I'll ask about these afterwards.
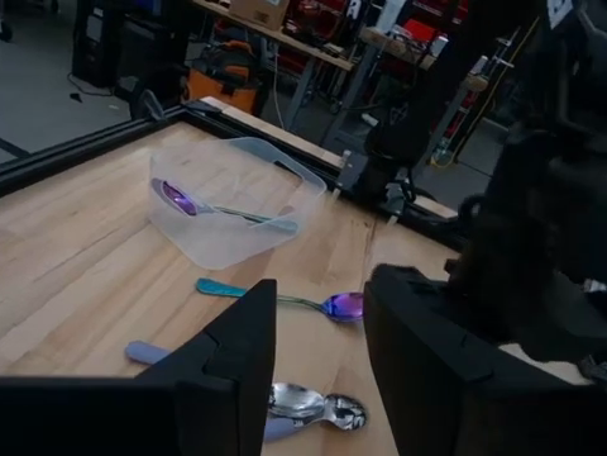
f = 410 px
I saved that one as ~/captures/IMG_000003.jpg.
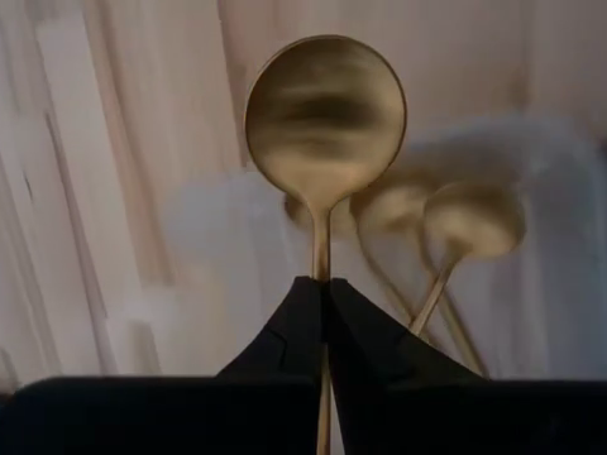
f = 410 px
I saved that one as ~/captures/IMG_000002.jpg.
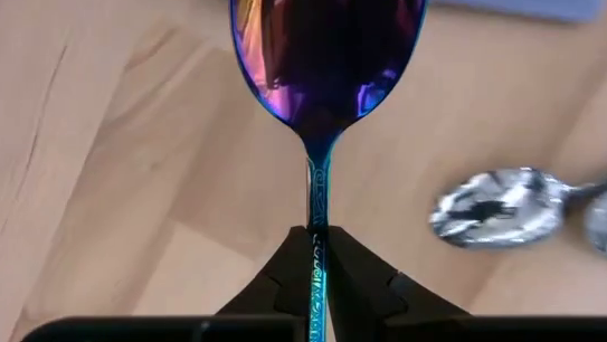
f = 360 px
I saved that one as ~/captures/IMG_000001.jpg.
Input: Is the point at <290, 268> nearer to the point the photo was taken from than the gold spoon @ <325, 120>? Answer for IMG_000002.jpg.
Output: no
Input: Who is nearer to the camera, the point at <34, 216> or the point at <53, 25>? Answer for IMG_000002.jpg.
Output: the point at <53, 25>
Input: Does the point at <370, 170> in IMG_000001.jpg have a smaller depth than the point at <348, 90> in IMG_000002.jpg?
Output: no
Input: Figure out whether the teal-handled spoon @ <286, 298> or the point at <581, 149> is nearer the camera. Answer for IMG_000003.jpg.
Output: the point at <581, 149>
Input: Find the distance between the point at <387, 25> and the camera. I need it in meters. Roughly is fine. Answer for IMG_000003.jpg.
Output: 2.3 m
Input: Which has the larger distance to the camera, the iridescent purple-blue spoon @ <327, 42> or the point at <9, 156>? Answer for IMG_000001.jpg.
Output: the point at <9, 156>
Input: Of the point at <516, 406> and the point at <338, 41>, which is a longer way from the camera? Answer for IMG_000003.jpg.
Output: the point at <338, 41>
